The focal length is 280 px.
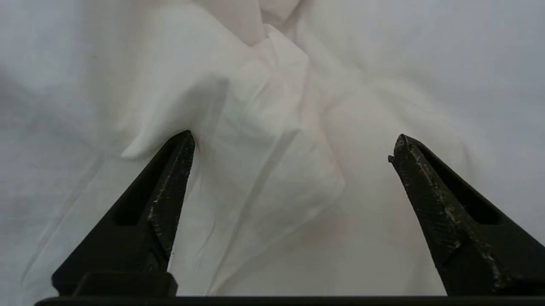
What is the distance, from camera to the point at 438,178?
0.09 metres

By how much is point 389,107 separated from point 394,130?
16mm

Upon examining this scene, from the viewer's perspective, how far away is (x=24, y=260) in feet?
0.51

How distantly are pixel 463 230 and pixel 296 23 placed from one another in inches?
7.57

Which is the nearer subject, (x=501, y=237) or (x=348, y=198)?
(x=501, y=237)

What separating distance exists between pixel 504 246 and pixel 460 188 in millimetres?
24

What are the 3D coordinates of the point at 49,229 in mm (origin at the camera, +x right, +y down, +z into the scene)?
(-126, 42, 152)

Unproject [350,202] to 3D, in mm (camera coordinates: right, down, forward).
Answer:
(48, 30, 171)

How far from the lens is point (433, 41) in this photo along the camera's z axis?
0.18 metres

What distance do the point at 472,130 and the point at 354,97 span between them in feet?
0.24

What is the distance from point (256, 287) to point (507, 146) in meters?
0.17

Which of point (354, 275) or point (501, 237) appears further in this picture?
point (354, 275)

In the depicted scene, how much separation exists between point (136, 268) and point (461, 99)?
0.20 metres

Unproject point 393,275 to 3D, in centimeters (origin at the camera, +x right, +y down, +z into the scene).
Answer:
(6.9, 7.1, 15.8)

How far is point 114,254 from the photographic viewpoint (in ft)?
0.22

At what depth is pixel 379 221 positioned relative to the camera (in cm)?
16.6

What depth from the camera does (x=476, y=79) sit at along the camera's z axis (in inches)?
6.78

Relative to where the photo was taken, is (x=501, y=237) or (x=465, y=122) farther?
(x=465, y=122)

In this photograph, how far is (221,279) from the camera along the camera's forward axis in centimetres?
15.8

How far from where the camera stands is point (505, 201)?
15.2cm

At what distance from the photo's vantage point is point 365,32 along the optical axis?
19.8 cm
